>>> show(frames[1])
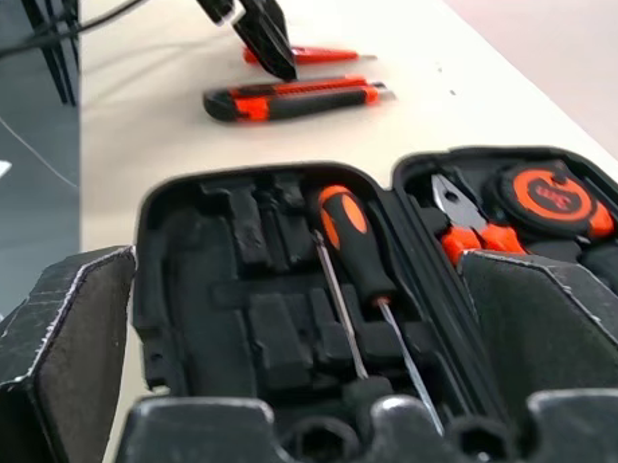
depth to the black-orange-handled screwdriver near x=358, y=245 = 11 in
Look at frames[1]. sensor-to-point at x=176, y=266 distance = 11 in
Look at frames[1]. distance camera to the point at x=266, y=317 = 10 in
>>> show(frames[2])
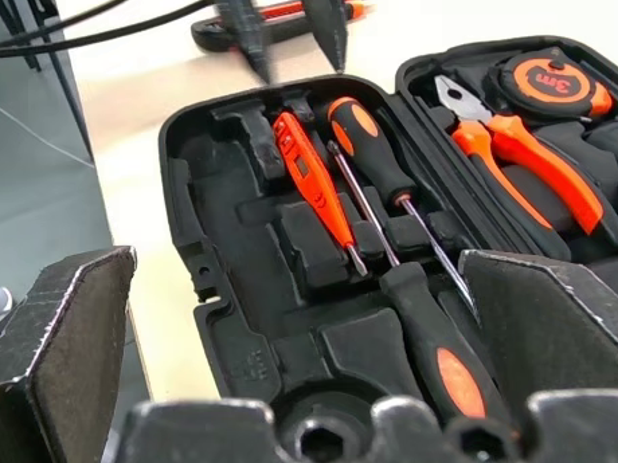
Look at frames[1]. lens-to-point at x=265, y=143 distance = 16 in
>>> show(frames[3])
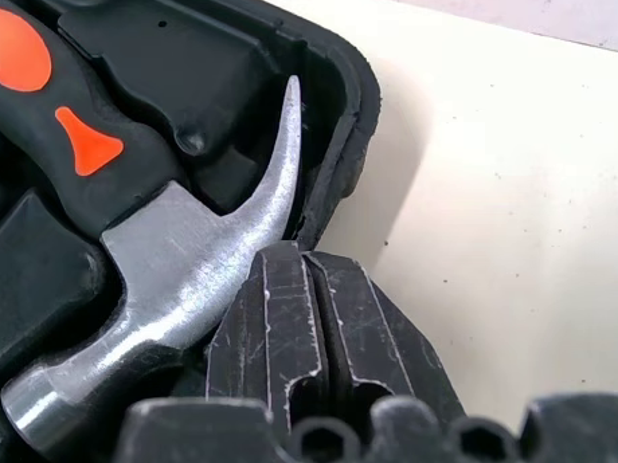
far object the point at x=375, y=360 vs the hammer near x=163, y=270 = the hammer near x=163, y=270
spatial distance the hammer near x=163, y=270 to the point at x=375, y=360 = 2 in
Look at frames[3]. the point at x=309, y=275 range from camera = 4 in
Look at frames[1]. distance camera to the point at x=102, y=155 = 15 in
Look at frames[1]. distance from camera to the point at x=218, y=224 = 12 in
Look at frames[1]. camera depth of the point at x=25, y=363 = 2 in
